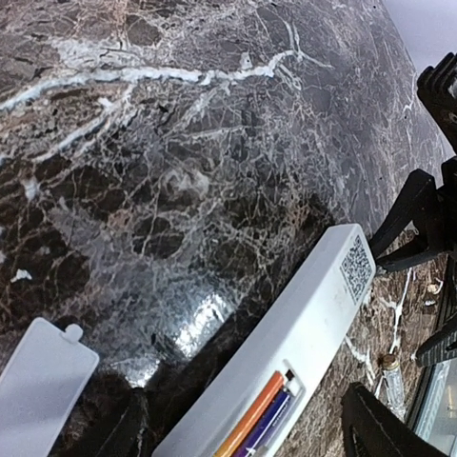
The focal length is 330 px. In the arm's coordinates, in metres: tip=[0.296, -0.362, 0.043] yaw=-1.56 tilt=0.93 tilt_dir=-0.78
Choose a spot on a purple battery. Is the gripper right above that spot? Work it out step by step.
Purple battery: at (269, 419)
Spot straight below the gripper: (219, 393)
Gap right in the picture ≈ 0.019 m
Gap up in the picture ≈ -0.014 m
Picture right, in the arm's axes = (cos(yaw), sin(yaw)) = (cos(-1.56), sin(-1.56)) = (0.011, -1.000)
Picture up, in the arm's axes = (-sin(yaw), cos(yaw)) = (1.000, 0.011)
Move = gap right × picture right + gap up × picture up = 0.019 × (0.011, -1.000) + (-0.014) × (1.000, 0.011) = (-0.014, -0.019) m
Target = tip + move = (0.296, -0.362) + (-0.014, -0.019) = (0.282, -0.381) m
Distance to move = √((-0.014)² + (-0.019)²) = 0.024 m
Lined up (within 0.02 m)? 0.024 ≥ 0.02, so no
